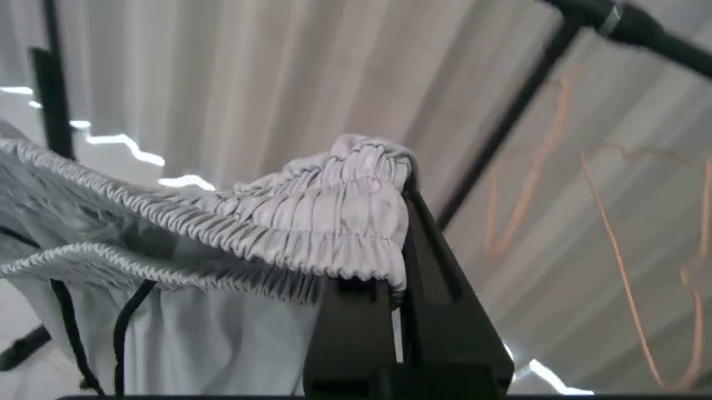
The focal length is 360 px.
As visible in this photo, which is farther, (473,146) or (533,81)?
(473,146)

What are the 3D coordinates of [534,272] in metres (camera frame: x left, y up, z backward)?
(-0.604, -0.238, -1.191)

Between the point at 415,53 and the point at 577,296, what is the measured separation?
0.94 metres

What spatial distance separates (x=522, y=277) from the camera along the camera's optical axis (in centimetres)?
121.9

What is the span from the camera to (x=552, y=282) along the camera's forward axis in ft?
3.90

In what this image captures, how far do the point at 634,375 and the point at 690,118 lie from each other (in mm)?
904

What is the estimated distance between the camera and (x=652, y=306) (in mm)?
1112

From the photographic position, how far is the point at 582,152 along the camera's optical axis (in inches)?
39.02

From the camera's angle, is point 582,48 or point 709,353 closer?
point 582,48

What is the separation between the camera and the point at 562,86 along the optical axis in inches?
36.94

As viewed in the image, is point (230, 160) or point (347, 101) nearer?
point (347, 101)

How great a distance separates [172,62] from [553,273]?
4.911 feet

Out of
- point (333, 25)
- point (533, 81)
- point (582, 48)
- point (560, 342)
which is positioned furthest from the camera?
point (560, 342)

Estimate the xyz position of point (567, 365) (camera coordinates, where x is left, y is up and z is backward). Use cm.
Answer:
(-80.3, -61.2, -132.7)

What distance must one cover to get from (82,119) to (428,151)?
4.801 feet

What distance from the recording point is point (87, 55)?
1381 millimetres

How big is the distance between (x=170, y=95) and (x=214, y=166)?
311 millimetres

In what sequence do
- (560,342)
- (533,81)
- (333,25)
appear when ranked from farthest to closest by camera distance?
(560,342) → (333,25) → (533,81)

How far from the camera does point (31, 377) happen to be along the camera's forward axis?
33.97 inches

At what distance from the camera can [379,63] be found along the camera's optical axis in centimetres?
106.5

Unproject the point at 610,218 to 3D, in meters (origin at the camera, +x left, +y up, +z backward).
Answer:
(-0.751, -0.050, -1.038)

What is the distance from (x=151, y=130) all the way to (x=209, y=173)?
306 millimetres

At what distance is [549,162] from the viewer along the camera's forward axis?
3.397 feet
